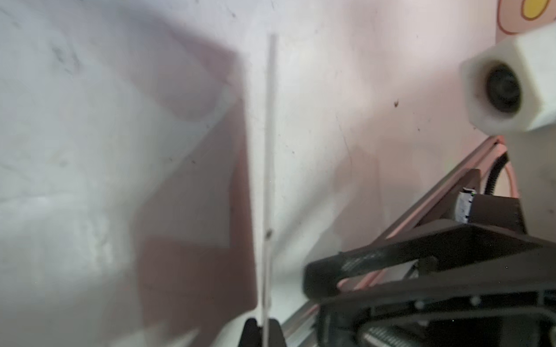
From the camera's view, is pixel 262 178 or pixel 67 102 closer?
pixel 67 102

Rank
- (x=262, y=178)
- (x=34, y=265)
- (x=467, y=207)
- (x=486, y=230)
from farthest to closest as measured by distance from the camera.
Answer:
1. (x=467, y=207)
2. (x=486, y=230)
3. (x=262, y=178)
4. (x=34, y=265)

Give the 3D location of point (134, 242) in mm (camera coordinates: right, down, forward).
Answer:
(-39, 18, 79)

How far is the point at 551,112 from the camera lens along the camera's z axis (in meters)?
0.105

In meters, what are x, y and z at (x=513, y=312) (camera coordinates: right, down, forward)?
(0.068, 0.038, 0.091)

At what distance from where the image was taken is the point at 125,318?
0.078m

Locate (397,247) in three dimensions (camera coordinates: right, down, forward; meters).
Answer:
(0.053, 0.031, 0.138)

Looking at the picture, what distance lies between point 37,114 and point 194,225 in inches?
1.94

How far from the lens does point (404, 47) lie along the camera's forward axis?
206 mm

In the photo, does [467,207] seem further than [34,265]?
Yes

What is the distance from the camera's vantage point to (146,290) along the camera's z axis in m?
0.082

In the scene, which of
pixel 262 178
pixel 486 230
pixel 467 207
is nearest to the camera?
pixel 262 178

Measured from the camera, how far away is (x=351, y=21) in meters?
0.152

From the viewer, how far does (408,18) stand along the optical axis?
207 millimetres

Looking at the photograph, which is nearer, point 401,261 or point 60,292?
point 60,292

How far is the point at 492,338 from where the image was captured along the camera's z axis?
4.25 inches

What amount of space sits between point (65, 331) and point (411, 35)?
0.242 meters

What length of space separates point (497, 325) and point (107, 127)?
0.134 meters

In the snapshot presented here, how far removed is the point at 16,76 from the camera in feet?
0.187

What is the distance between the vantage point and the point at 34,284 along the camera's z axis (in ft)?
0.205

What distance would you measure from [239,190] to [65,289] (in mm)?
57

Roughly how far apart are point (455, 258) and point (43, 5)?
170 millimetres

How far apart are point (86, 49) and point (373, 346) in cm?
11.7
